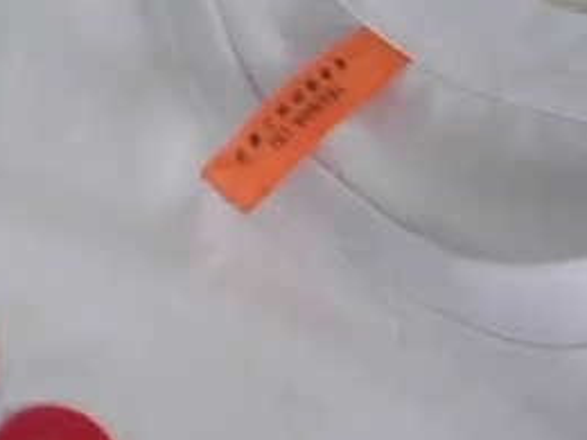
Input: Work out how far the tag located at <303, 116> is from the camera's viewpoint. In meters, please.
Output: That's 0.238 m.
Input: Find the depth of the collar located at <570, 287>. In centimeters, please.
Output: Around 21.3 cm.
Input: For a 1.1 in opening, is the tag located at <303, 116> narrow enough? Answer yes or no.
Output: yes
